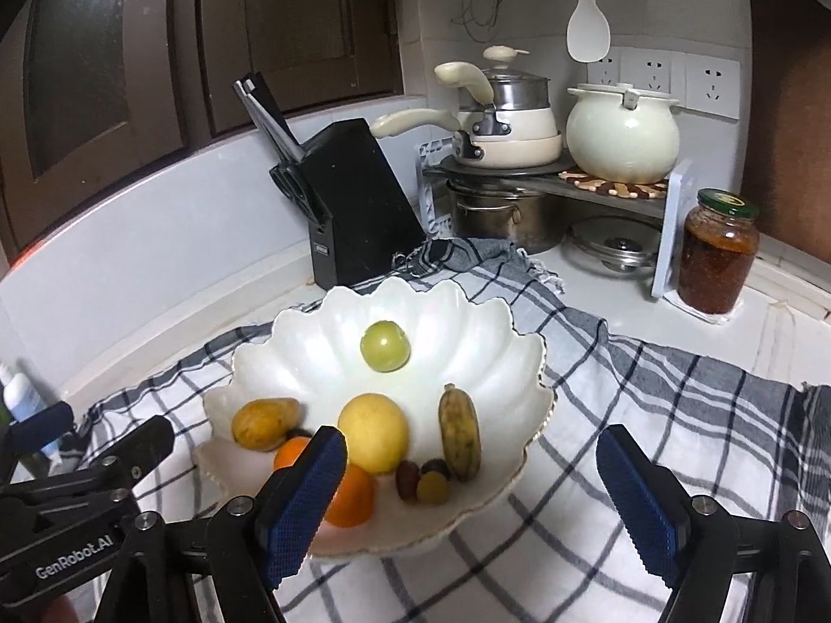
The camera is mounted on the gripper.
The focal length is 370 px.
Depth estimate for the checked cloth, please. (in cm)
18.8 centimetres
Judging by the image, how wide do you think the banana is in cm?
2.7 centimetres
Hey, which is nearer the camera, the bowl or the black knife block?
the bowl
